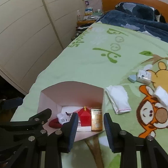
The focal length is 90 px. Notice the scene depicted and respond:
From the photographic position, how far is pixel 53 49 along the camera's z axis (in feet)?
4.001

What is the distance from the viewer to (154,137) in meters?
0.237

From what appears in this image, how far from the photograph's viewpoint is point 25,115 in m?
0.412

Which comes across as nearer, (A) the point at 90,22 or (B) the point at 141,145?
(B) the point at 141,145

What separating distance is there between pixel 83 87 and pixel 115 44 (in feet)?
1.604

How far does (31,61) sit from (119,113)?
108.8 cm

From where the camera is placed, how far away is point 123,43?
1.889 feet

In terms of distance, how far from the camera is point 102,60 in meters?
0.511

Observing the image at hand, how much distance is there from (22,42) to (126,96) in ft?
3.567

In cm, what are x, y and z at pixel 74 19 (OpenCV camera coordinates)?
(-17.8, -111.3, 129.6)

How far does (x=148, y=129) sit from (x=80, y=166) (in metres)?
0.306

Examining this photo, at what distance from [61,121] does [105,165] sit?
0.237m

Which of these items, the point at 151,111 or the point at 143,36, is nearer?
the point at 151,111

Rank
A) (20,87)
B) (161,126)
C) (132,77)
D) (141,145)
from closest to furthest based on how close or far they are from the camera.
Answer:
(141,145), (161,126), (132,77), (20,87)

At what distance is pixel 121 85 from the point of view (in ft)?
1.335

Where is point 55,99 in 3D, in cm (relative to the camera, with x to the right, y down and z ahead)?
(-11.0, 5.7, 33.4)

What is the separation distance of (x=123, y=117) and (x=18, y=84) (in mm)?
1078

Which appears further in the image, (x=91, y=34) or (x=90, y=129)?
(x=91, y=34)

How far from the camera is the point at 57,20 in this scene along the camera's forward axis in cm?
104.6

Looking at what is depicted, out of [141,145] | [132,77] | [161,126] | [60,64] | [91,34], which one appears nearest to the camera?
[141,145]

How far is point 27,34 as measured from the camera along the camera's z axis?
0.783 m

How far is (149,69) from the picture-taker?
1.364 feet

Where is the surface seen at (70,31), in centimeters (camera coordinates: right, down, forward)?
(-22.9, -88.6, 134.9)
